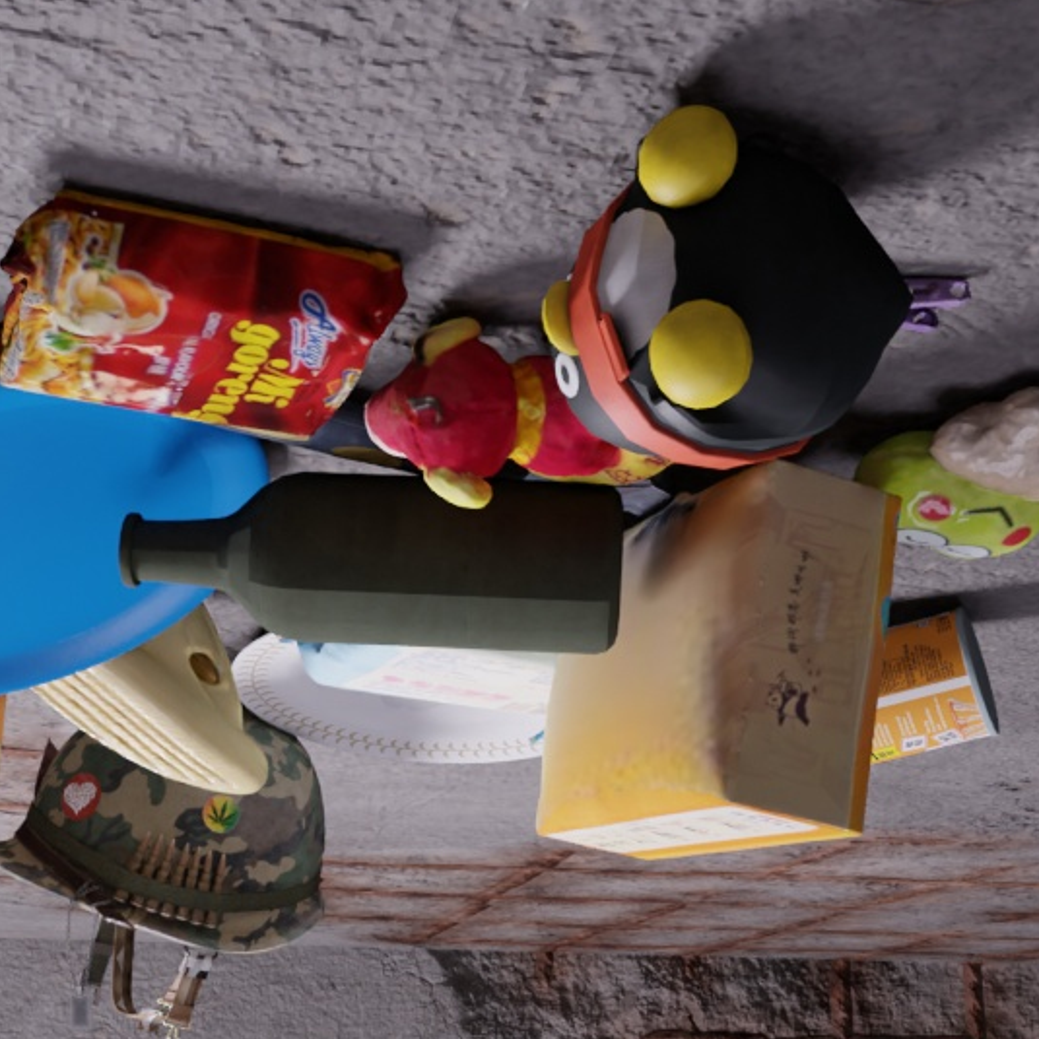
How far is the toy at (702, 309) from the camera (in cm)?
55.6
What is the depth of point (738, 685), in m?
0.745
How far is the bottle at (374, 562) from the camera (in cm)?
74.2
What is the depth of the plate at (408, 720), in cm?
109.9
